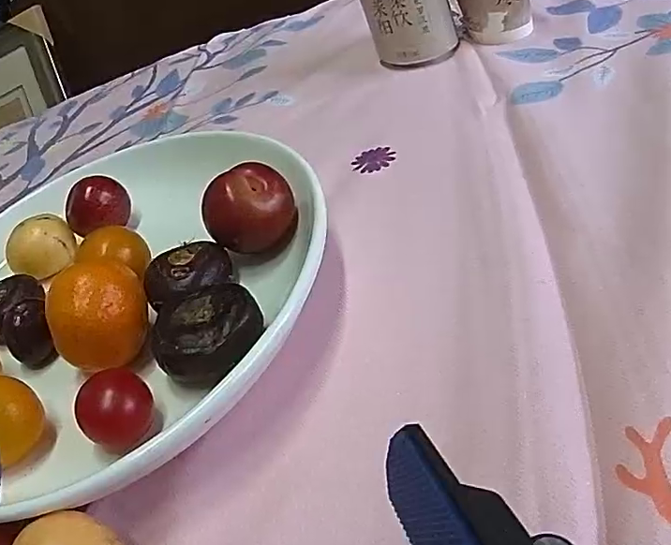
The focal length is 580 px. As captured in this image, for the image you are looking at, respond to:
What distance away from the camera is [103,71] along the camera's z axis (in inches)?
44.16

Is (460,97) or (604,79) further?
(460,97)

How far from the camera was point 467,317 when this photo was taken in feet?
0.708

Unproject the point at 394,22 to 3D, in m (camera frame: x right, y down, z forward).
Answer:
(0.049, -0.177, 0.385)

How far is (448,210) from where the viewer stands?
268 millimetres

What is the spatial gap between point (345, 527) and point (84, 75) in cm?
121.2

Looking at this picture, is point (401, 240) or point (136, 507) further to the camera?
point (401, 240)

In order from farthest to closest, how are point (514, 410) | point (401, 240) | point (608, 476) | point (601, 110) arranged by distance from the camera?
point (601, 110)
point (401, 240)
point (514, 410)
point (608, 476)

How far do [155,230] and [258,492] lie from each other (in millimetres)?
183

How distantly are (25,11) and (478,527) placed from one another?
1.311 metres

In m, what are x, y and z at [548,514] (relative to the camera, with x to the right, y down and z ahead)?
(0.064, 0.067, 0.147)

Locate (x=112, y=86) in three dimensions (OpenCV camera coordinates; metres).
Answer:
(-0.242, -0.212, 0.589)

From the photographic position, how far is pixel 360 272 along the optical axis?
25.3cm

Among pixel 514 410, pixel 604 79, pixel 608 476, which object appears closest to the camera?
pixel 608 476

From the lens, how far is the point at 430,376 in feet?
0.656

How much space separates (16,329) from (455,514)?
22.5 centimetres

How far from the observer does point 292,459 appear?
18.9cm

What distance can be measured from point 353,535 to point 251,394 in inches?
2.89

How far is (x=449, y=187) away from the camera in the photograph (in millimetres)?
281

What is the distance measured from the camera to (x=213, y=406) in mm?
168

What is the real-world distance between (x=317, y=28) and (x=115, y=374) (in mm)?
433

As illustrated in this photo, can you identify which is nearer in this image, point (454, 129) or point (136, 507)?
point (136, 507)

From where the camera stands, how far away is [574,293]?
0.675 feet
